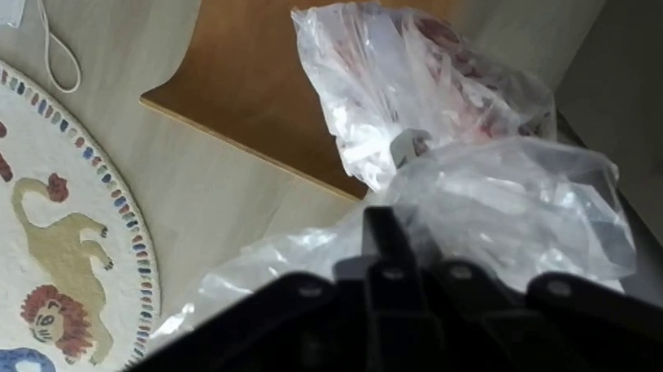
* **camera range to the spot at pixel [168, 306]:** 172.5 cm
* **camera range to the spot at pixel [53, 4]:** 151.2 cm
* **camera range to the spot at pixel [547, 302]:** 12.1 cm
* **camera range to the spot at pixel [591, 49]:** 133.6 cm
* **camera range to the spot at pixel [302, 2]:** 84.3 cm
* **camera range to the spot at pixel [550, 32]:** 135.8 cm
